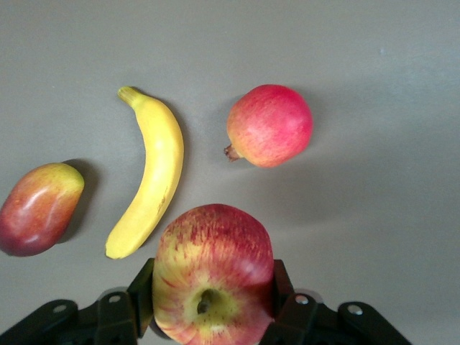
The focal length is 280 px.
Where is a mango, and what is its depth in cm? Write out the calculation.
Location: (37, 209)
Opposite edges: (11, 254), (65, 164)
Span in pixels = sqrt((65 - 11)**2 + (254 - 164)**2) = 105 px
Physical span ~ 11.5 cm
Depth = focal length * physical span / span in pixels = 280 * 11.5 / 105 = 30.7 cm
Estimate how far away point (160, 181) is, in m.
0.280
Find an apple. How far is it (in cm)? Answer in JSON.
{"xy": [213, 277], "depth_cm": 12.8}
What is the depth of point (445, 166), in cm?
29.3
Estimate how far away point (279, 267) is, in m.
0.146
